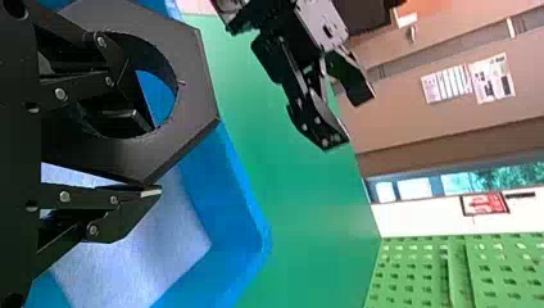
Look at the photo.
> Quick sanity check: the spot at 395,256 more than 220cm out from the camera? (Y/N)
N
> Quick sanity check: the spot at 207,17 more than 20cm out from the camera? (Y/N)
Y
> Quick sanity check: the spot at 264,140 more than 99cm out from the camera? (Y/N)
N
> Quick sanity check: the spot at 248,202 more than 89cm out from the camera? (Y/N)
N
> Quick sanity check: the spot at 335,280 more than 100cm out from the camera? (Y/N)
N
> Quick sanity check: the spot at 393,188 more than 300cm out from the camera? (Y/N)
Y
